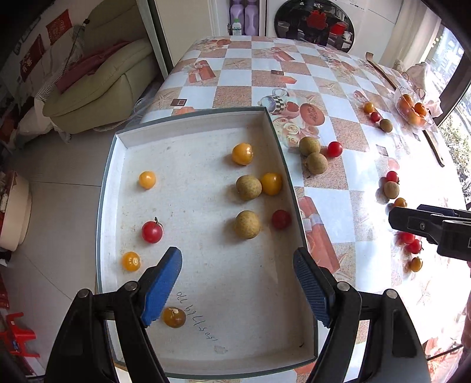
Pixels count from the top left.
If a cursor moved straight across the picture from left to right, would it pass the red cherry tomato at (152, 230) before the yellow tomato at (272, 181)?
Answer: Yes.
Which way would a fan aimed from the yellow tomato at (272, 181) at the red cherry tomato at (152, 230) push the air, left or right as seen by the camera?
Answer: Left.
